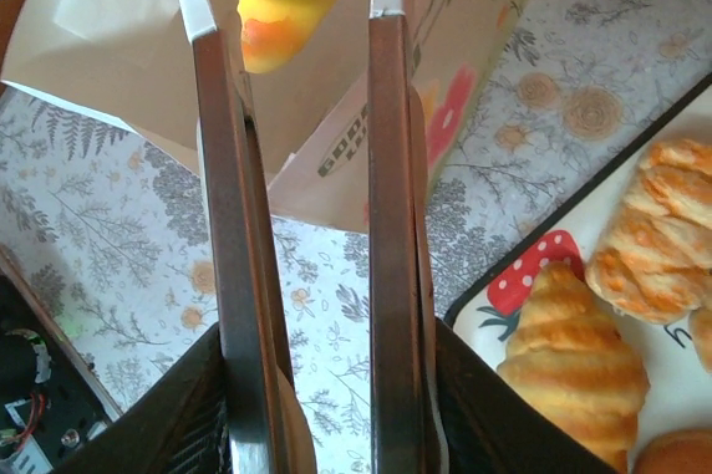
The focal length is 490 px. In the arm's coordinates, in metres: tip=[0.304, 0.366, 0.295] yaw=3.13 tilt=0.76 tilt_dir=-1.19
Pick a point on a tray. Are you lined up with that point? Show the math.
Tray: at (483, 315)
Going straight down, the gripper lands at: (325, 342)
Gap right in the picture ≈ 0.019 m
Gap up in the picture ≈ -0.009 m, after correcting for the viewing angle (in raw pixels, the point is above the landing spot)
Picture right, in the arm's axes = (cos(yaw), sin(yaw)) = (cos(3.13), sin(3.13)) = (-1.000, 0.012)
Picture up, in the arm's axes = (-sin(yaw), cos(yaw)) = (-0.012, -1.000)
Move = gap right * picture right + gap up * picture up = 0.019 * (-1.000, 0.012) + (-0.009) * (-0.012, -1.000) = (-0.019, 0.009) m
Goal = tip + move = (0.304, 0.366) + (-0.019, 0.009) = (0.285, 0.375) m
Distance to move = sqrt((-0.019)^2 + 0.009^2) = 0.021 m
Lined up (within 0.02 m)? 0.021 >= 0.02, so no
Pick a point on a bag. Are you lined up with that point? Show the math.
Bag: at (98, 47)
Going straight down, the gripper lands at: (325, 342)
Gap right in the picture ≈ -0.102 m
Gap up in the picture ≈ 0.101 m
Picture right, in the arm's axes = (cos(yaw), sin(yaw)) = (cos(3.13), sin(3.13)) = (-1.000, 0.012)
Picture up, in the arm's axes = (-sin(yaw), cos(yaw)) = (-0.012, -1.000)
Move = gap right * picture right + gap up * picture up = -0.102 * (-1.000, 0.012) + 0.101 * (-0.012, -1.000) = (0.101, -0.102) m
Goal = tip + move = (0.304, 0.366) + (0.101, -0.102) = (0.405, 0.264) m
Distance to move = sqrt(0.101^2 + (-0.102)^2) = 0.144 m
Lined up (within 0.02 m)? 0.144 >= 0.02, so no
